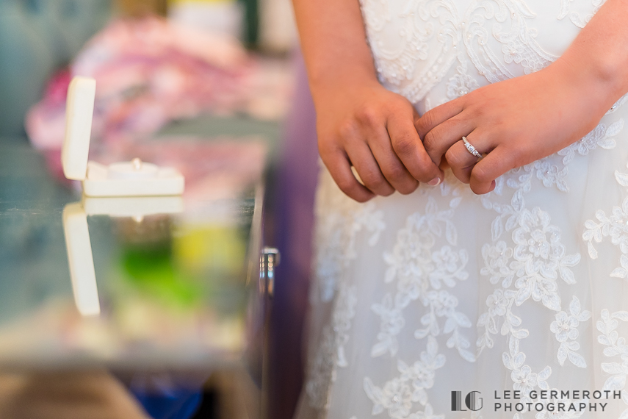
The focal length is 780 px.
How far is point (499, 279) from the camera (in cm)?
42.9
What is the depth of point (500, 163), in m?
0.395
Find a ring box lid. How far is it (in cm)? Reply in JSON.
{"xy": [78, 127], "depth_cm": 47.5}
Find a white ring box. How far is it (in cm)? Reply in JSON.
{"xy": [114, 172], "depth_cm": 47.9}
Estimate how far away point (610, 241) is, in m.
0.406
